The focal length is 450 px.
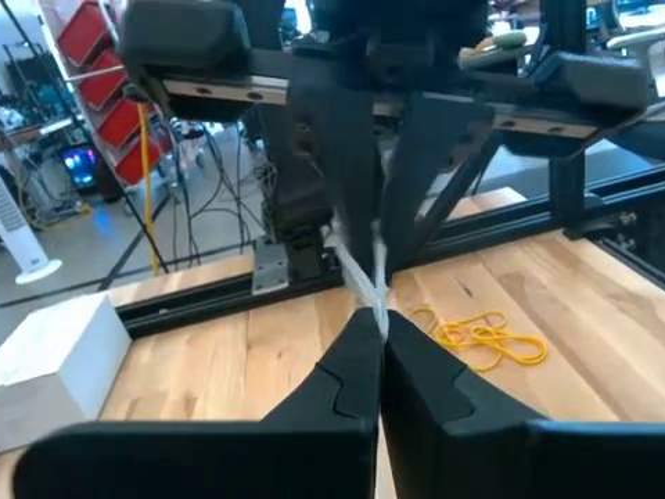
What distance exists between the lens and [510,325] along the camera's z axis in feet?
1.508

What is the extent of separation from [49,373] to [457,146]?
17.62 inches

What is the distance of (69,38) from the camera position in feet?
10.659

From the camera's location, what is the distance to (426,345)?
82 millimetres

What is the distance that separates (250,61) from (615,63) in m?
0.131

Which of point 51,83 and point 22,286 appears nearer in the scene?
point 22,286

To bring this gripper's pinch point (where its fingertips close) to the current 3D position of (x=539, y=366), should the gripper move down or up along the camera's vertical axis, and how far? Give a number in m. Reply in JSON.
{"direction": "down", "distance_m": 0.086}

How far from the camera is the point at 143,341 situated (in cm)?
59.7

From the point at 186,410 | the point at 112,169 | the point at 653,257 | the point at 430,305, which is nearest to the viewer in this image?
the point at 186,410

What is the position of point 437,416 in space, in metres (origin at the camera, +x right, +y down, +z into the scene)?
(0.014, 0.023, 0.060)

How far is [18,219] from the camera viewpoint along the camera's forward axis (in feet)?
9.439

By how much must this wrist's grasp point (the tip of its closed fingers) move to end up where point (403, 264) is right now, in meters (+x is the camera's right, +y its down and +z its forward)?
(0.084, 0.000, 0.494)

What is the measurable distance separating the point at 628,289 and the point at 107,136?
12.399 feet

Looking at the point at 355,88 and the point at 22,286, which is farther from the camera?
the point at 22,286

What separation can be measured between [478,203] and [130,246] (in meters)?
2.842

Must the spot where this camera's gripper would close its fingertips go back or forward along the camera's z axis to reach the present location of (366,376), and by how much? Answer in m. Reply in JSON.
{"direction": "back", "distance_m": 0.039}

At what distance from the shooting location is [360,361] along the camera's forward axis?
0.248 feet

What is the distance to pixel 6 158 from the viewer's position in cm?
357.6

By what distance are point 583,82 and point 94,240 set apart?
3728 millimetres

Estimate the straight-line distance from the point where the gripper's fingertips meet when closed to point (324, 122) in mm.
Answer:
79

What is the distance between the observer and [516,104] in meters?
0.171

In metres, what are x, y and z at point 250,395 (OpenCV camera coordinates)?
(-0.084, 0.150, 0.458)

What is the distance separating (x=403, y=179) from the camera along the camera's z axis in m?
0.160

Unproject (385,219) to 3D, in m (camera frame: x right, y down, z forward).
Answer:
(0.019, -0.011, 0.161)

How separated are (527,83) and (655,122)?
67.83 inches

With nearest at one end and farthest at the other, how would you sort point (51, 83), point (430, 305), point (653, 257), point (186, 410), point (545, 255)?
point (186, 410) → point (430, 305) → point (545, 255) → point (653, 257) → point (51, 83)

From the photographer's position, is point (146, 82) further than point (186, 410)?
No
